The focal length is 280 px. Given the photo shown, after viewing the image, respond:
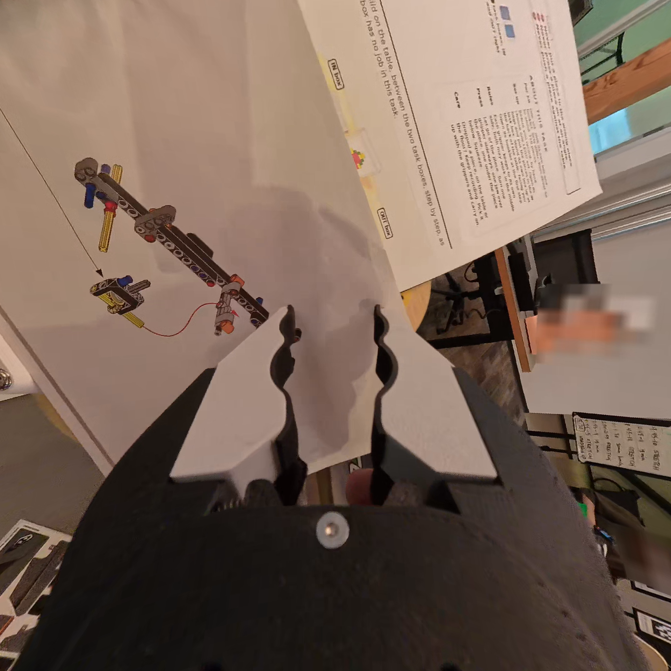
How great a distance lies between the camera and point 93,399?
149mm

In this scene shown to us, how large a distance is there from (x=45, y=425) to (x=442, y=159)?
0.396 metres

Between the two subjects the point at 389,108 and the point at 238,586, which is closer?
the point at 238,586

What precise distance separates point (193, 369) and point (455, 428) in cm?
13.4

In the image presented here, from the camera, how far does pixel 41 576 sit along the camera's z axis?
0.250 meters

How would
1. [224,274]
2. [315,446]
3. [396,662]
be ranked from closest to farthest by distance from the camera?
1. [396,662]
2. [224,274]
3. [315,446]

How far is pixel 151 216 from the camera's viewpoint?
0.443 ft

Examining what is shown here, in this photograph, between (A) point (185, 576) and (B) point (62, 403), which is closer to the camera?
(A) point (185, 576)

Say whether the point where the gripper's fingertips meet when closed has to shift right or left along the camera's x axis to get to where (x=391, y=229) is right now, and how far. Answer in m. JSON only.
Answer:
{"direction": "right", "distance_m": 0.030}

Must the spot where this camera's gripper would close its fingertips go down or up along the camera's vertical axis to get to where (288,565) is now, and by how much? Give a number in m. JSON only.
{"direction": "down", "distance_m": 0.052}

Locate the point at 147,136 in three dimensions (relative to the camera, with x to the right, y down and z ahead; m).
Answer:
(-0.086, -0.091, 0.128)

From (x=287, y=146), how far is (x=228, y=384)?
11.6 cm

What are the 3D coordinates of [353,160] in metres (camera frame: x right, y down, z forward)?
(0.009, -0.085, 0.137)

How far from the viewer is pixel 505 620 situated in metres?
0.040

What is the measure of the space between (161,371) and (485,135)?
0.230 metres

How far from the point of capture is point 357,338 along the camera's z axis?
0.505 feet

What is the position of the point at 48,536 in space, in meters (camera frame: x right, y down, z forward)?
(-0.261, 0.183, 0.256)

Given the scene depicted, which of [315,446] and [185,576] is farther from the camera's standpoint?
[315,446]

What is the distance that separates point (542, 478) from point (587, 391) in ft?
15.316

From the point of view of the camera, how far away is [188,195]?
13.5 centimetres

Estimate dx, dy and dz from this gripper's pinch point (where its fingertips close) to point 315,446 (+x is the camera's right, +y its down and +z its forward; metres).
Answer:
(-0.012, 0.080, 0.013)

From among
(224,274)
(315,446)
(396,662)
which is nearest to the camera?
(396,662)

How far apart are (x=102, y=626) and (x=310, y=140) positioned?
6.50 inches

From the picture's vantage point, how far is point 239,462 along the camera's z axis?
0.064m

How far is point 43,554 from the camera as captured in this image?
0.253m

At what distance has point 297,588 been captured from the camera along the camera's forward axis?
0.140 feet

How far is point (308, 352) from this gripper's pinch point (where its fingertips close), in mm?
29
